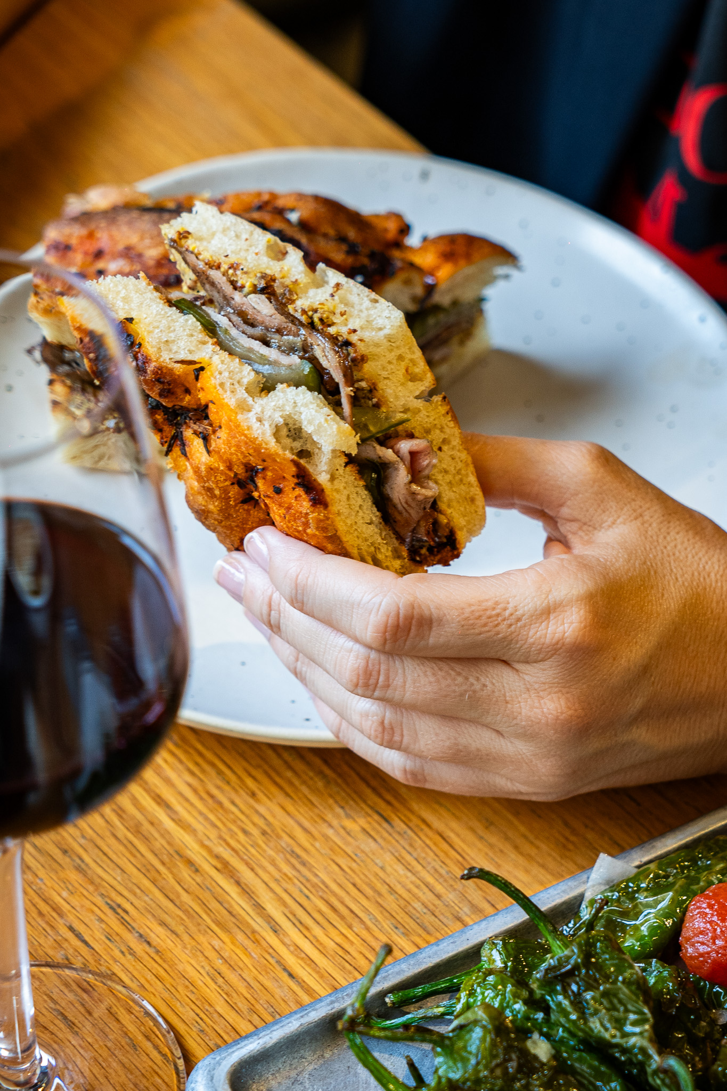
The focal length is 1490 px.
Q1. So which is larger, the pepper stem at (523,905) or else the sandwich half at (321,238)?
A1. The sandwich half is the larger one.

Q2. Looking at this photo, what's the depth of the sandwich half at (321,238)?
A2. The camera is 49.3 centimeters from the sandwich half at (321,238).

Q3. Straight-line distance, the sandwich half at (321,238) to the pepper stem at (523,905)?
A3. About 24.0 centimeters.

Q4. depth from camera for the pepper stem at (523,905)
A4. Close to 35.2 centimeters.

